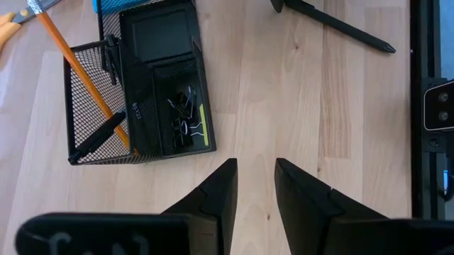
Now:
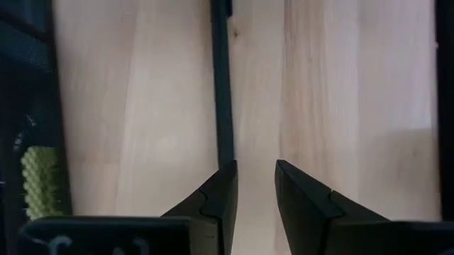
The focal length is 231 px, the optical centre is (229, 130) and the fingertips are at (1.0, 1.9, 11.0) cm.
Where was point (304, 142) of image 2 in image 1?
[334, 112]
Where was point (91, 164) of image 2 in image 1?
[222, 113]
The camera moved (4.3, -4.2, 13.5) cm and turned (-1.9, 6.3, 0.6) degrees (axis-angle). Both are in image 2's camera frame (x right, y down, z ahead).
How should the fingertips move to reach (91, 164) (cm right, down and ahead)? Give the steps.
Match in image 1: (222, 113)
Lens distortion: small
Without the rotation = (222, 113) rotated by (1.9, -6.3, -0.6) degrees = (196, 105)
Parallax in x = 196 - 91 = 105 px
Pixels from centre = 196 - 229 = -33 px
Depth = (focal length * move right - pixels from centre * move ahead) / parallax = (231 * 4.3 - (-33) * 13.5) / 105 = (993.3 - (-445.5)) / 105 = 1438.8 / 105 = 13.7 cm
Right of the camera = (x - centre x) * depth / focal length = (91 - 229) * 13.7 / 231 = -8.2 cm
Down from the camera = (y - centre y) * depth / focal length = (164 - 130) * 13.7 / 231 = 2.0 cm
From the fingertips = (right, down, depth) - fingertips = (-8.2, 2.0, 13.7) - (1.0, 1.9, 11.0) = (-9.2, 0.1, 2.7) cm
Between the fingers? no
